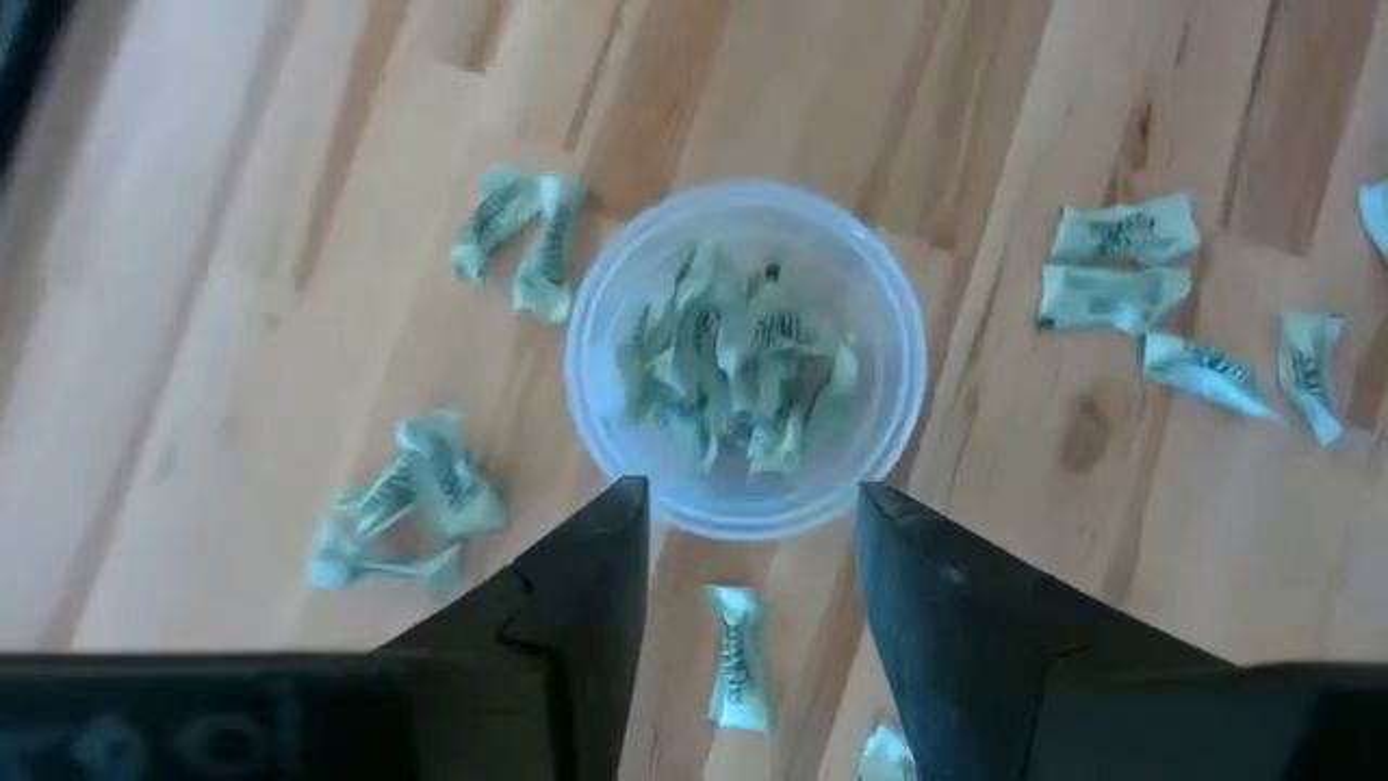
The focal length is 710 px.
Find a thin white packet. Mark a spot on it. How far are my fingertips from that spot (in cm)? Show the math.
Where the fingertips would meet: at (763, 520), depth ~ 11.0 cm
Thin white packet: at (740, 703), depth ~ 28.1 cm
Ahead = object depth - fingertip depth = 28.1 - 11.0 = 17.1 cm
Right of the fingertips ~ 0.7 cm
Down from the fingertips ~ 10.4 cm
Straight-line distance = sqrt(ahead**2 + right**2 + down**2) = sqrt(17.1**2 + 0.7**2 + 10.4**2) = 20.0 cm
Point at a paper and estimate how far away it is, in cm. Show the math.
Pixel: (1308, 328)
Edge pixels: (1309, 423), (1311, 315)
Size in the image = sqrt((1311 - 1309)**2 + (423 - 315)**2) = 108 px
Actual size ~ 4.5 cm
Distance = focal length * actual size / size in the image = 710 * 4.5 / 108 = 29.6 cm
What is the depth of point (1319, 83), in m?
0.298
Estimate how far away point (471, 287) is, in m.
0.297
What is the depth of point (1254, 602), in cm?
28.5
